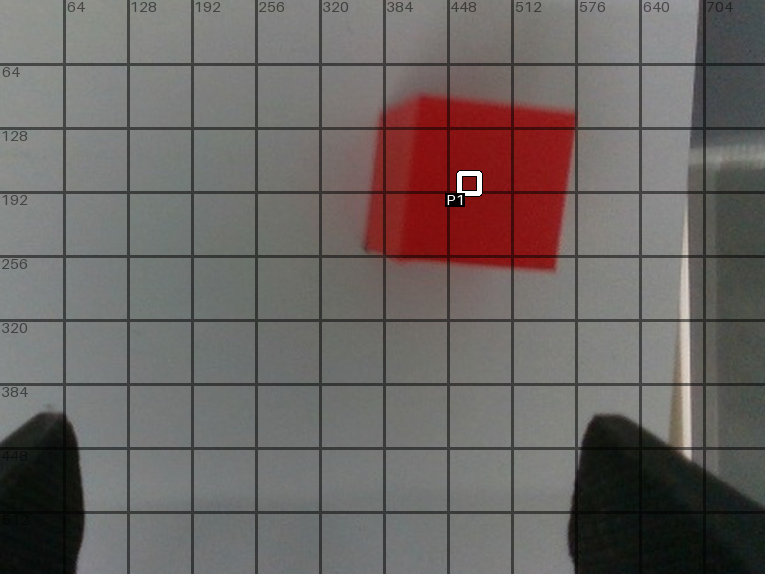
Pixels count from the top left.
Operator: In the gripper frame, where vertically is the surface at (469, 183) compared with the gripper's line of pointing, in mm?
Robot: Up: 9 mm
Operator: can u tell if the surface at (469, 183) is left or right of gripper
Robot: Right
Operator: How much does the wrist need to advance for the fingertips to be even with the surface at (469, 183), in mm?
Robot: 133 mm
